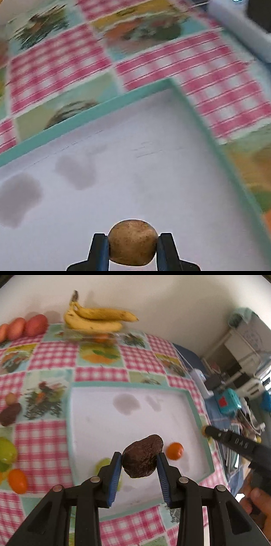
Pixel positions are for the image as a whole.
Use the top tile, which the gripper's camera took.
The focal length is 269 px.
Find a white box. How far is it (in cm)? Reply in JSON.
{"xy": [241, 23], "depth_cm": 24.2}
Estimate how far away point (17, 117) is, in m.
0.268
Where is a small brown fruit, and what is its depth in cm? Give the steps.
Location: (133, 244)
Opposite edges: (133, 219), (133, 266)
Size in pixels = 266 − 219 = 47 px
True size ≈ 2.2 cm
Depth = focal length × true size ÷ size in pixels = 269 × 2.2 ÷ 47 = 12.6 cm
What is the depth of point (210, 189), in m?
0.203
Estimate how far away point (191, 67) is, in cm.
24.8
